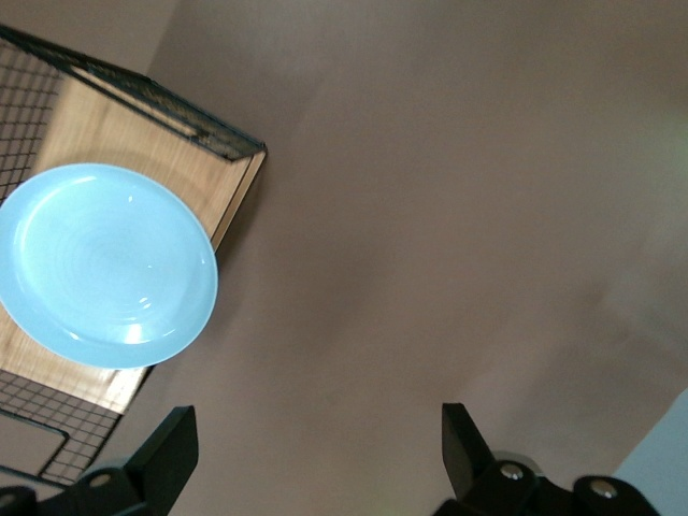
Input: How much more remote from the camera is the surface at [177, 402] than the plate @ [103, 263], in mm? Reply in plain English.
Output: The extra depth of the surface at [177, 402] over the plate @ [103, 263] is 248 mm.
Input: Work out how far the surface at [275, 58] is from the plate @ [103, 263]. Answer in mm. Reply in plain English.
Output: The 3D distance between the surface at [275, 58] and the plate @ [103, 263] comes to 294 mm.
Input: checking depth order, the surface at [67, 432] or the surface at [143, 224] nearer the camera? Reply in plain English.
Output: Out of the surface at [67, 432] and the surface at [143, 224], closest to the camera is the surface at [143, 224].
